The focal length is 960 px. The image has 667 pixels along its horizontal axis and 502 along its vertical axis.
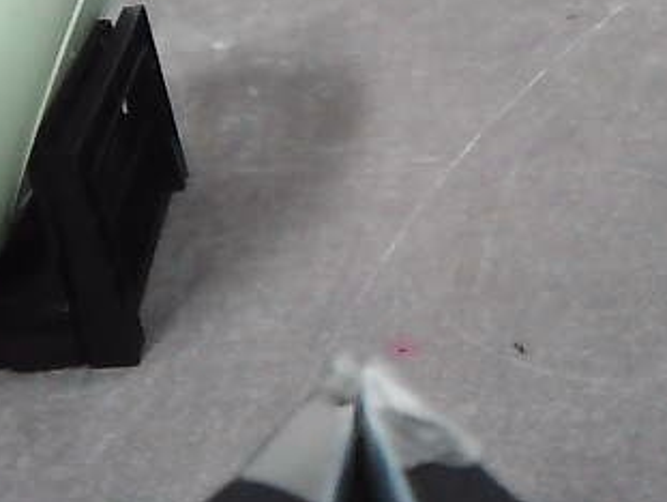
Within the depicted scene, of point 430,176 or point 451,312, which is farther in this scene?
point 430,176

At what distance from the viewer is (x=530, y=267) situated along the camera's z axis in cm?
33.2

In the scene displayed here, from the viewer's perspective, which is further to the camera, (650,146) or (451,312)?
(650,146)

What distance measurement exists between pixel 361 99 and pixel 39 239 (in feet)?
0.596

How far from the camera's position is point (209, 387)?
307mm

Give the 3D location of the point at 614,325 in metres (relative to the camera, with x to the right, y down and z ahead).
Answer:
(0.089, 0.023, 0.304)

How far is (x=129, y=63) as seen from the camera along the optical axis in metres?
0.320

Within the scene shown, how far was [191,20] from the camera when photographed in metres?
0.544

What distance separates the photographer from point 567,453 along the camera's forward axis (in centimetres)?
26.6

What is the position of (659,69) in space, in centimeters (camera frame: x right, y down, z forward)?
(14.7, -8.2, 43.1)

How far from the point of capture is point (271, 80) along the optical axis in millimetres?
474

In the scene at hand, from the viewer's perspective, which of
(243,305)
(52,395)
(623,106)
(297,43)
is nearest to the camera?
(52,395)

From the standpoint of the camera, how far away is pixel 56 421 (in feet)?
0.996

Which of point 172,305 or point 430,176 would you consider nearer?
point 172,305

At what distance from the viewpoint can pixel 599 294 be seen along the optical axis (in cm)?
31.6

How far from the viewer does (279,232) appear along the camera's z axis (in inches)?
14.49

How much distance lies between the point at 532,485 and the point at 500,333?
0.060 meters

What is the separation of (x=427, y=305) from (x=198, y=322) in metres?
0.078

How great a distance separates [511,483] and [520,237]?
110 millimetres

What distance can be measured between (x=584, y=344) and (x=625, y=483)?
0.177ft

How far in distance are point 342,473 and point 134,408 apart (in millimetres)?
211

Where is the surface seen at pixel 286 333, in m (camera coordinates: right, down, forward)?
(-0.016, 0.027, 0.322)

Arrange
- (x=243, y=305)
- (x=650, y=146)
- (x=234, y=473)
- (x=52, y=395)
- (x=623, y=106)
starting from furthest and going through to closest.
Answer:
1. (x=623, y=106)
2. (x=650, y=146)
3. (x=243, y=305)
4. (x=52, y=395)
5. (x=234, y=473)
